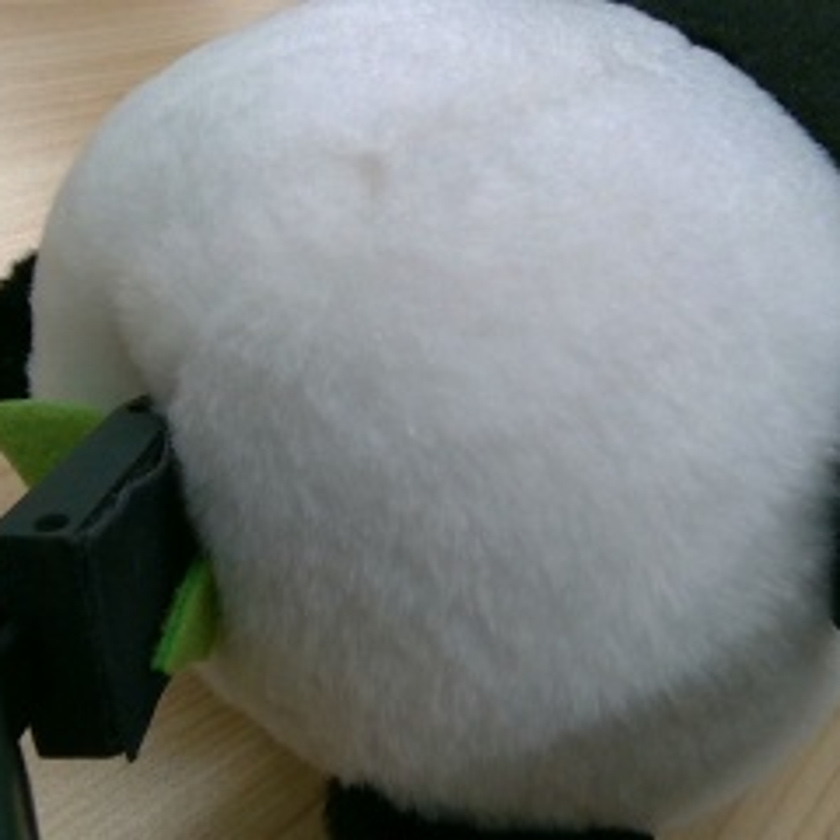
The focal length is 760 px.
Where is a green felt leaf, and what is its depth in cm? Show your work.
Pixel: (190, 635)
Endpoints: (178, 669), (210, 572)
Size in pixels = sqrt((210 - 178)^2 + (669 - 572)^2) = 102 px
Physical size: about 1.0 cm
Distance = focal length * physical size / size in pixels = 760 * 1.0 / 102 = 7.5 cm
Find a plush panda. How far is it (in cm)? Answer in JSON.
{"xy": [502, 257], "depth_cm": 7.4}
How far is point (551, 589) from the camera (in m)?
0.07
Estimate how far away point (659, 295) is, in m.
0.07
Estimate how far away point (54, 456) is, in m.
0.10
